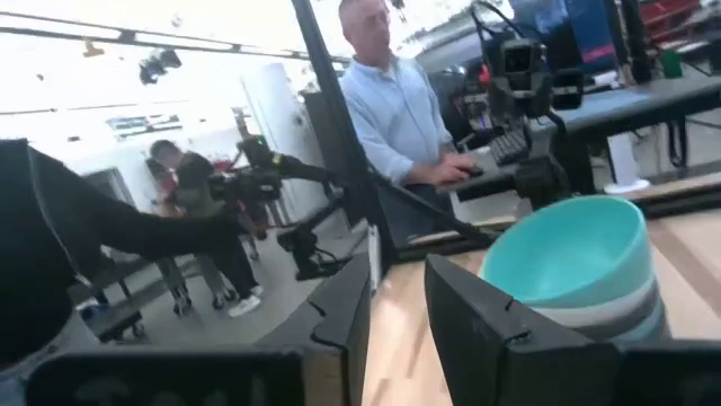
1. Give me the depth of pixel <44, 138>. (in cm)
~319.1 centimetres
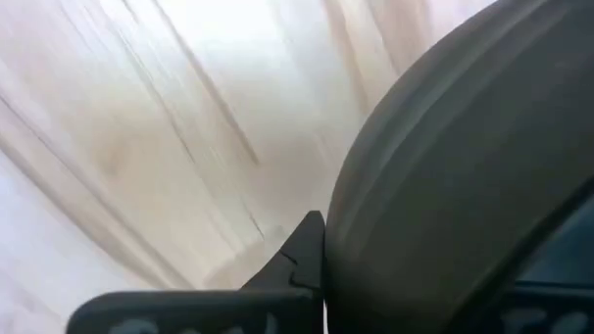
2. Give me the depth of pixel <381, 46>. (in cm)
~14.8 centimetres
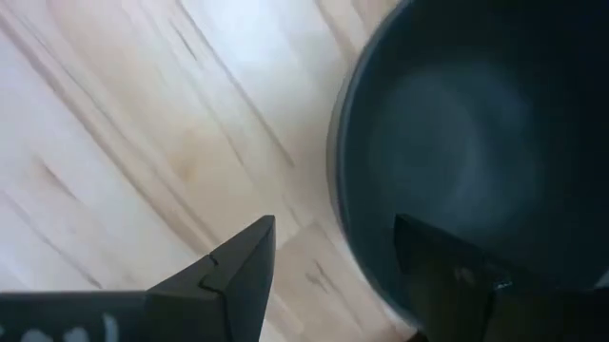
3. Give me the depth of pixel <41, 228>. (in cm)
~14.6 centimetres
